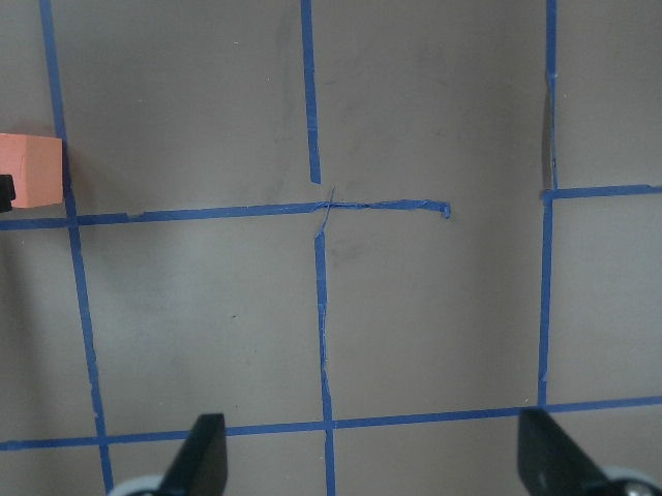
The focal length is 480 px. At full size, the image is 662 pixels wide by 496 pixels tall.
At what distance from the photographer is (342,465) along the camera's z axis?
1.777 feet

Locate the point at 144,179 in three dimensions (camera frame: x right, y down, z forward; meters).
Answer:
(-0.188, -0.070, 0.479)

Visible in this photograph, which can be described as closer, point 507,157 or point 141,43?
point 141,43

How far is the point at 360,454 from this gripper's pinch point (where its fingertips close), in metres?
0.417

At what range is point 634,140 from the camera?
49.4 centimetres

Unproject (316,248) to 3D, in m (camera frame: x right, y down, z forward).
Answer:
(-0.017, -0.001, 0.498)

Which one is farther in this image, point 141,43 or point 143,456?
point 143,456

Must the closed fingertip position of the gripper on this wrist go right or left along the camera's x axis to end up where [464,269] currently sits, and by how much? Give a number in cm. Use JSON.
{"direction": "right", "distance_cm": 12.8}

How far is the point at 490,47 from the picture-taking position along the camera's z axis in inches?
18.57

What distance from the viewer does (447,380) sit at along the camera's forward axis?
53.0 centimetres

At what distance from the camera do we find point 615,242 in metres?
0.511

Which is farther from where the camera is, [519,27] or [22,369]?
[22,369]

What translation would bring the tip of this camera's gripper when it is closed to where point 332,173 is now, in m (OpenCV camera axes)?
(-0.012, -0.135, 0.325)

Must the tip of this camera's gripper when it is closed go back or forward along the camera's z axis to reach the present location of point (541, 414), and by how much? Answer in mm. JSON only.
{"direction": "back", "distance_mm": 22}

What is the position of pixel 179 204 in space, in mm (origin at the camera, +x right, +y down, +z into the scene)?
(-154, -46, 484)

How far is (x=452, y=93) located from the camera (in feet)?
1.567

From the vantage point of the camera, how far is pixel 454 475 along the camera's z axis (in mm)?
550

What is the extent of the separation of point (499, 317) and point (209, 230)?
0.321 m

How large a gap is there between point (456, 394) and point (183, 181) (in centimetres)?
37.0

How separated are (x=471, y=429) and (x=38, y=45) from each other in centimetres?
59.5

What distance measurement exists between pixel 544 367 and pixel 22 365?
56.4cm

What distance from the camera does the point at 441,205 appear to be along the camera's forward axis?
496 mm

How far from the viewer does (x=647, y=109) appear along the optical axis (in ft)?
1.603

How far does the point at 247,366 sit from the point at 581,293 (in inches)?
14.54

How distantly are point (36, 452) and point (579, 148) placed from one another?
0.664 m
